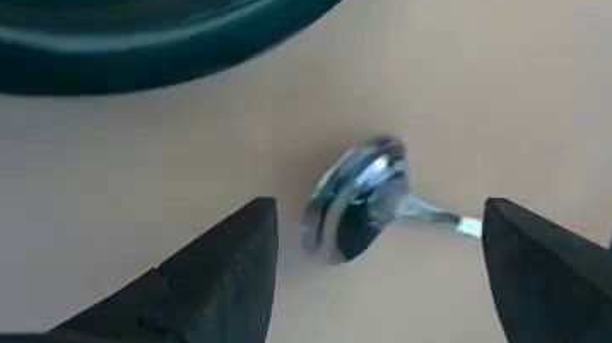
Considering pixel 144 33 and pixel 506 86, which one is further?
pixel 506 86

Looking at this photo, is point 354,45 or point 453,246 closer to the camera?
point 354,45

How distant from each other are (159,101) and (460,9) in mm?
91

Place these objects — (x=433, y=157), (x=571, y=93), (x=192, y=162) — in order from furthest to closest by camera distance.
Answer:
(x=571, y=93)
(x=433, y=157)
(x=192, y=162)

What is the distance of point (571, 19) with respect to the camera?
0.621 feet

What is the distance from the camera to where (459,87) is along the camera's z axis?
0.550ft

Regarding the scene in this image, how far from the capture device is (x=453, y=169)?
0.18 metres

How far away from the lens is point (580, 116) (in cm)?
21.6

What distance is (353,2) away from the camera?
133 mm

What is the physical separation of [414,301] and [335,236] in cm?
5.8

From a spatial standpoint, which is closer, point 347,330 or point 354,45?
point 354,45

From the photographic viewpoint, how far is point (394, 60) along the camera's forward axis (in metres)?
0.15

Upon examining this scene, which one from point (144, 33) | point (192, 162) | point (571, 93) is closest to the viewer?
point (144, 33)

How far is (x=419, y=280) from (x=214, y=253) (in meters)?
0.12

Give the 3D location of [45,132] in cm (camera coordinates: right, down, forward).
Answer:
(-4.8, -0.7, 10.4)

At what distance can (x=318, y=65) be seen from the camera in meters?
0.13

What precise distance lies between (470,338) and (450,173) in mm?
84

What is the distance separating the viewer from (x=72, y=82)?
86 millimetres

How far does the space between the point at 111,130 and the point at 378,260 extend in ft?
0.31

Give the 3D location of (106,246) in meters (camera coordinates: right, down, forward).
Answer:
(-0.042, 0.016, 0.121)

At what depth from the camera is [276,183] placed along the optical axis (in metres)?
0.14

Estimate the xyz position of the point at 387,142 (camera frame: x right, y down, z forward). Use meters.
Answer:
(0.023, -0.008, 0.153)

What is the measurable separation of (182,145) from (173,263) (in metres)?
0.05
